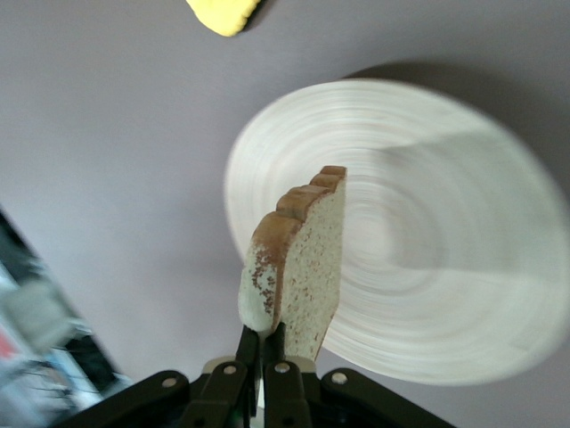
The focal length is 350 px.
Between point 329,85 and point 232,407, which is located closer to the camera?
point 232,407

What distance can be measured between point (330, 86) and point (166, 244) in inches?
15.13

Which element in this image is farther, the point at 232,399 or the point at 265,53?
the point at 265,53

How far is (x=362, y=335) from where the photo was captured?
0.382 metres

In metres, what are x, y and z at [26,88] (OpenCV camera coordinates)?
(-0.416, -0.202, 0.544)

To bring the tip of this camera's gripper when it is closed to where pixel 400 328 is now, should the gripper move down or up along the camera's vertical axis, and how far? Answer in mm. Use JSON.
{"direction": "down", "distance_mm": 56}

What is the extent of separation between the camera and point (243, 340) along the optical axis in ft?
0.468

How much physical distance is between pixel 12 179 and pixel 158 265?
1.388ft

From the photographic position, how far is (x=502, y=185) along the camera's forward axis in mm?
219

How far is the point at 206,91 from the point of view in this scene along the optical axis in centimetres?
36.7

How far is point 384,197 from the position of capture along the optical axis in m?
0.279

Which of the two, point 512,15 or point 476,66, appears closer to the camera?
point 512,15

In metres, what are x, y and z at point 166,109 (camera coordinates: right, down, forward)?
(-0.143, -0.126, 0.406)

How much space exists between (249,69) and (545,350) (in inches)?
14.59

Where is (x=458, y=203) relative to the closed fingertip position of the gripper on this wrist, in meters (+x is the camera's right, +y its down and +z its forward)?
(0.131, -0.068, 0.078)

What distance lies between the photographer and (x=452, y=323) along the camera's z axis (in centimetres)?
30.8

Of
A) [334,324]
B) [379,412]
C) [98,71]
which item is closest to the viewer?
[379,412]

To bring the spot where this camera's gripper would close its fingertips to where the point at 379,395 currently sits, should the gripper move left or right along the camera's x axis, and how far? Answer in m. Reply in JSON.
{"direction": "right", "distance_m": 0.038}

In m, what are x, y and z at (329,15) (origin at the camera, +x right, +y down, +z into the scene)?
(0.033, -0.155, 0.266)

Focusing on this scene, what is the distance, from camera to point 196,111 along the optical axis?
0.387 metres

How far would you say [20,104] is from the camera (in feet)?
1.880

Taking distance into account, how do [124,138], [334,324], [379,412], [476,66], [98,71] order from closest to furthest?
[379,412] → [476,66] → [334,324] → [98,71] → [124,138]

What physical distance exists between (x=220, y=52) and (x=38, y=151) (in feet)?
1.530

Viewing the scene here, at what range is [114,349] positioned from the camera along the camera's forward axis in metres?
0.869

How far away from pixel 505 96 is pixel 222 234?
1.130 feet

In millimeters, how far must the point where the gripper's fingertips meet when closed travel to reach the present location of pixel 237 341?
439
